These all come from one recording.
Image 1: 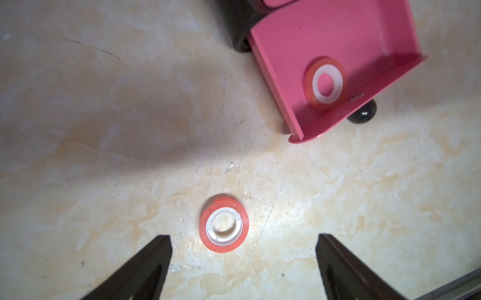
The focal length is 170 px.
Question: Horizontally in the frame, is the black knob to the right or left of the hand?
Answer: right

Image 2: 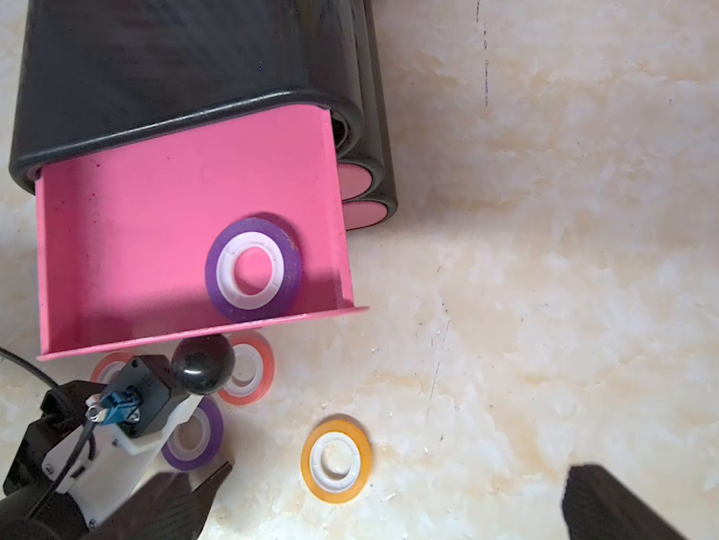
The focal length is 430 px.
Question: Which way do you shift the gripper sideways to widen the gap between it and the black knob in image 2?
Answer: right

